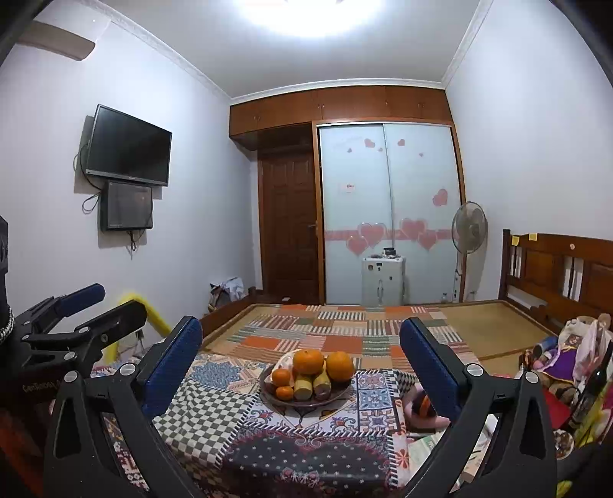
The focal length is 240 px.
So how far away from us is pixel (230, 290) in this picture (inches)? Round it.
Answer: 84
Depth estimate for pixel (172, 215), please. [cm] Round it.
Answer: 169
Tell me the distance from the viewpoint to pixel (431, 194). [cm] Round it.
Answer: 206
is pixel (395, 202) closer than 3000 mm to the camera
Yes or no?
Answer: Yes
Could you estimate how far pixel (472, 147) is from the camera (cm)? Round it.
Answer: 160
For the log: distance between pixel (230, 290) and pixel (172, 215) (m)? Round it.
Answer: 0.87
